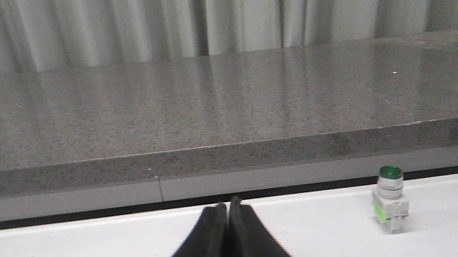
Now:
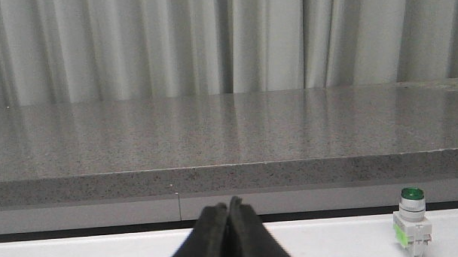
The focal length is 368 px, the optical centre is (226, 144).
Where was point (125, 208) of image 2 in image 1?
[104, 194]
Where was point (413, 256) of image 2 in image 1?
[391, 230]
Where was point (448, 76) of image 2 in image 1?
[425, 29]
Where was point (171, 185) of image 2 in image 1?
[149, 170]
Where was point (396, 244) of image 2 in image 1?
[374, 218]
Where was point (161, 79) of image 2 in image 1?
[132, 42]
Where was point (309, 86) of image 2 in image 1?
[287, 44]
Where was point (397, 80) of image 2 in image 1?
[375, 36]
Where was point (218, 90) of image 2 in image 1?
[193, 52]
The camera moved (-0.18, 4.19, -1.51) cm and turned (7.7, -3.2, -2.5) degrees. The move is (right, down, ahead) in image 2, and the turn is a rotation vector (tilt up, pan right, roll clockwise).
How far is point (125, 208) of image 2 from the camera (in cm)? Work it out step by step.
Same point in image 1: (104, 194)
Lens distortion: small
With the camera's turn undone = (104, 194) rotated by (-7.7, 3.2, 2.5) degrees = (120, 239)
Parallax in y = 239 - 208 = 31 px
Pixels from centre = 239 - 144 = 95 px
Depth = (focal length · move down - pixels from centre · move ahead) / parallax = (368 · 4.19 - 95 · (-1.51)) / 31 = (1541.92 - (-143.45)) / 31 = 1685.37 / 31 = 54.4 cm
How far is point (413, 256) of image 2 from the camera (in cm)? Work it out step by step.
Same point in image 1: (391, 230)
Lens distortion: small
With the camera's turn undone = (391, 230) rotated by (-7.7, 3.2, 2.5) degrees = (419, 296)
Parallax in y = 296 - 256 = 40 px
Pixels from centre = 296 - 144 = 152 px
Depth = (focal length · move down - pixels from centre · move ahead) / parallax = (368 · 4.19 - 152 · (-1.51)) / 40 = (1541.92 - (-229.52)) / 40 = 1771.44 / 40 = 44.3 cm
